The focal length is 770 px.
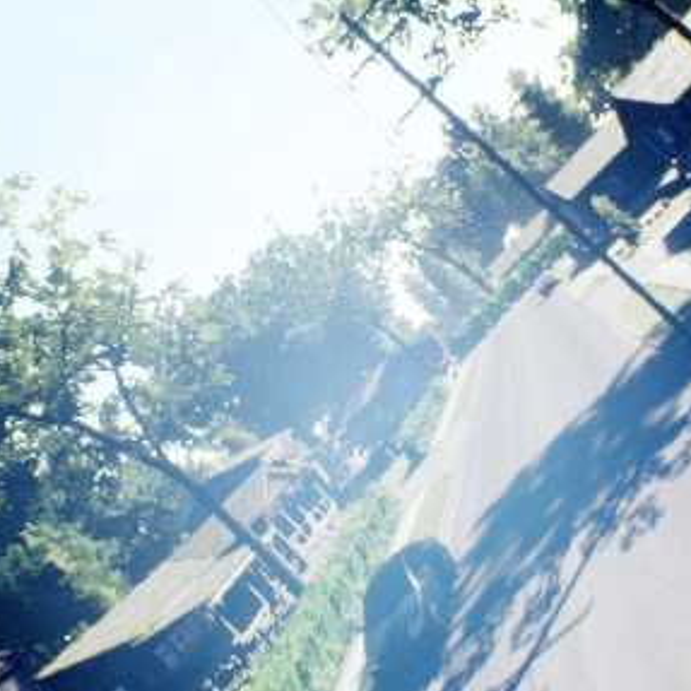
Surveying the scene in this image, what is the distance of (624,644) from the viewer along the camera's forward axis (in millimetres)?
10842

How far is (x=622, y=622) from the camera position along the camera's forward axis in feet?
37.3

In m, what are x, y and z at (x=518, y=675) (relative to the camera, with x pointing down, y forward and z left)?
(5.26, 12.74, -2.77)

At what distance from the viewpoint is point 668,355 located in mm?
20229

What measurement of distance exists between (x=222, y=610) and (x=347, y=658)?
26.6 meters

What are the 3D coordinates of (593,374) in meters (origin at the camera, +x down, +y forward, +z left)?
(0.91, 26.29, -8.36)

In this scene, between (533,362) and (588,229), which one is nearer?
(533,362)

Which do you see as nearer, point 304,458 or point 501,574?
point 501,574

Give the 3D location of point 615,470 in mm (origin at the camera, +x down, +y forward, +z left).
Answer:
(2635, 16808, -5766)

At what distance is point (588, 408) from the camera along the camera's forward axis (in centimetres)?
2309

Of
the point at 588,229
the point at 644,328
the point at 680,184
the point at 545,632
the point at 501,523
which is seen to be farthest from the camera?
the point at 588,229

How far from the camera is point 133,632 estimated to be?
39.5 metres

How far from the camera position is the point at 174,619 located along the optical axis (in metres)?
38.2

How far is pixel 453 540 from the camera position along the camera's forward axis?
77.6 feet

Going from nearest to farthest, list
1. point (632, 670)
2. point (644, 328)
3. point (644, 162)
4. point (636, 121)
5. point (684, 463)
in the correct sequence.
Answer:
point (632, 670), point (684, 463), point (644, 328), point (636, 121), point (644, 162)

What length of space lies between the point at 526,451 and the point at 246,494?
2960cm

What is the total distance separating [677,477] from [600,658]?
4.11 metres

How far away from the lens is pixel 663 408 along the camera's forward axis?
1755 centimetres

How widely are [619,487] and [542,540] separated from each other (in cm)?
222

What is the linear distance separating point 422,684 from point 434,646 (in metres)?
0.82

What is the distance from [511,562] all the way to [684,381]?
224 inches

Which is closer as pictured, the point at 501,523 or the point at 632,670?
the point at 632,670

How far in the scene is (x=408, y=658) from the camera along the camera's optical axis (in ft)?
53.9
